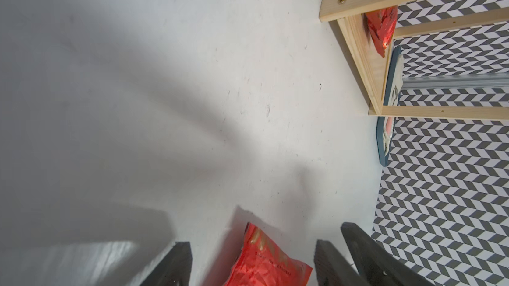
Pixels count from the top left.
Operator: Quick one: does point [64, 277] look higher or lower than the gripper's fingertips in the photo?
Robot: lower
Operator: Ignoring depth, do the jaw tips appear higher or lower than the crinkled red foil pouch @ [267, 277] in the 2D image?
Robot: higher
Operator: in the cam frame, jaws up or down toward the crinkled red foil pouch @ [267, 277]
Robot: down
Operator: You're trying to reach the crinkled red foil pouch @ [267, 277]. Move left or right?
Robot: right
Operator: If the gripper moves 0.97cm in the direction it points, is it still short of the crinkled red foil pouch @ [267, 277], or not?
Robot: yes
